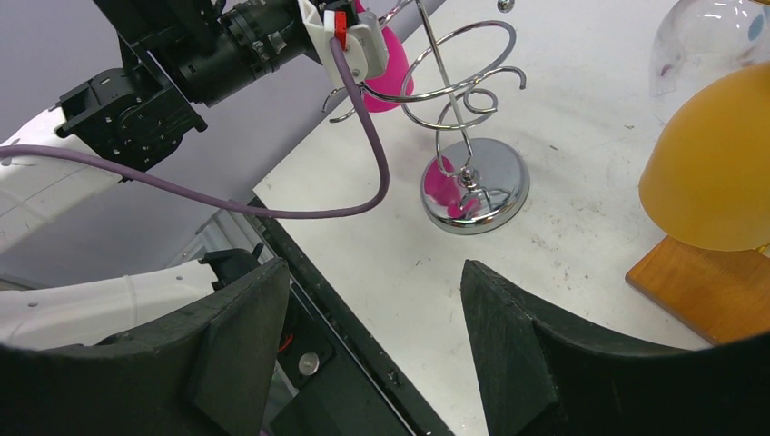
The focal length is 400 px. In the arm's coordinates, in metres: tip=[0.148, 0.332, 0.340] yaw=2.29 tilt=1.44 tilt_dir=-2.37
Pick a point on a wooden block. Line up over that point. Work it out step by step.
Wooden block: at (709, 285)
Spot straight below the gripper: (510, 390)
Gap right in the image ≈ 0.199 m
Gap up in the image ≈ 0.074 m
Image right, in the arm's axes = (cos(yaw), sin(yaw)) = (cos(2.29), sin(2.29)) = (-0.659, 0.752)
Image up, in the arm's axes = (-sin(yaw), cos(yaw)) = (-0.752, -0.659)
Move = gap right × image right + gap up × image up = 0.199 × (-0.659, 0.752) + 0.074 × (-0.752, -0.659) = (-0.187, 0.101) m
New position = tip + move = (0.148, 0.332) + (-0.187, 0.101) = (-0.039, 0.433) m
Distance to move = √((-0.187)² + 0.101²) = 0.213 m
Lined up before moving (within 0.02 m)? 0.213 ≥ 0.02, so no
